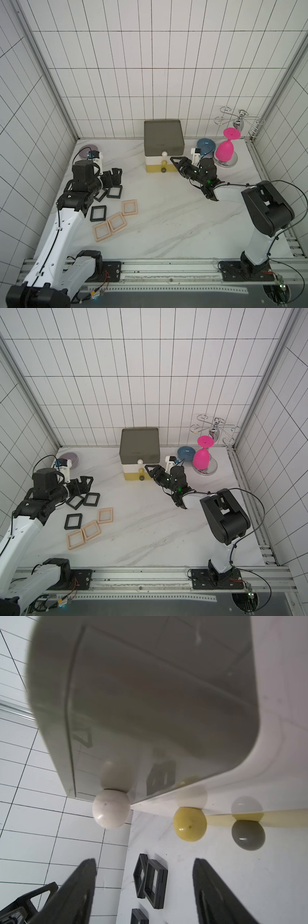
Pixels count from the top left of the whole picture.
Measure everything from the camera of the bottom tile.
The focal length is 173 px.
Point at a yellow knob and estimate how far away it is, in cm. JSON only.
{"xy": [189, 824], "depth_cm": 14.2}
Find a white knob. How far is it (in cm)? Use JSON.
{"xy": [111, 812], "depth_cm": 12.2}
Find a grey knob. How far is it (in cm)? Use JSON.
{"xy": [248, 834], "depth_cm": 16.2}
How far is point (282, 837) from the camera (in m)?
0.175
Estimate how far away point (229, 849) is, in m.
0.231
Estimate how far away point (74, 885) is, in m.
0.072
